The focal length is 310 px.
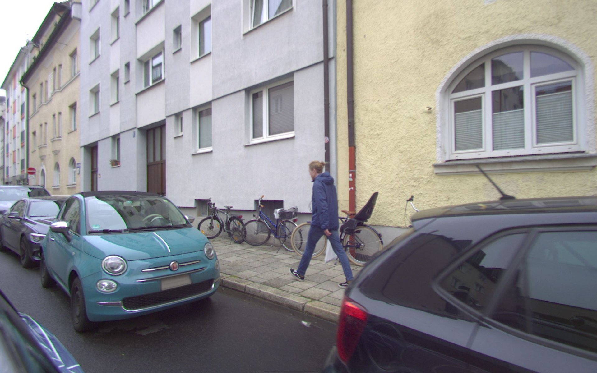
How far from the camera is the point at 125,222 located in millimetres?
5139

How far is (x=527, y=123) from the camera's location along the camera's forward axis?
4.30 metres

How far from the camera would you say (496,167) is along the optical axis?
4.35 metres

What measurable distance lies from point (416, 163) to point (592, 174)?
210cm

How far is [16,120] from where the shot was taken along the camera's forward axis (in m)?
33.5

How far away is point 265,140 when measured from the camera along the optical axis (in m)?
7.68

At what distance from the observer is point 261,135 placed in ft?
25.9

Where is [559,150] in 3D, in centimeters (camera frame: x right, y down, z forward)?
(351, -45, 411)

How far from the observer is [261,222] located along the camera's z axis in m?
7.13

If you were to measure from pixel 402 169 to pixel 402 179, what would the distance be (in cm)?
16

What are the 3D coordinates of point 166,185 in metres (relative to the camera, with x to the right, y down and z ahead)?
(-4.76, 0.01, 11.59)

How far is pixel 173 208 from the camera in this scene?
4.70 m

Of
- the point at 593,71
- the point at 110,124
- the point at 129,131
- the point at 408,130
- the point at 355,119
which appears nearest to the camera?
the point at 593,71

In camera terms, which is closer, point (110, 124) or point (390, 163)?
point (390, 163)

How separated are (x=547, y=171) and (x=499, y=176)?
521mm

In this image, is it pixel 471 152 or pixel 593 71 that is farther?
pixel 471 152

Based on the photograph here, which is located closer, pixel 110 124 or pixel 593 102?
pixel 593 102

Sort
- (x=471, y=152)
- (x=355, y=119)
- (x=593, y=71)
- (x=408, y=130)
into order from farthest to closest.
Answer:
(x=355, y=119) → (x=408, y=130) → (x=471, y=152) → (x=593, y=71)

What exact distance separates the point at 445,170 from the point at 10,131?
48844 millimetres

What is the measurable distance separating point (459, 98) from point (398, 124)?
0.98 meters

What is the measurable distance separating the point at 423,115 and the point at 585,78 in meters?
1.95

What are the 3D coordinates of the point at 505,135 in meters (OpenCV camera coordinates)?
(3.10, -0.71, 4.54)

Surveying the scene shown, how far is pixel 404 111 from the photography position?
5.23 metres
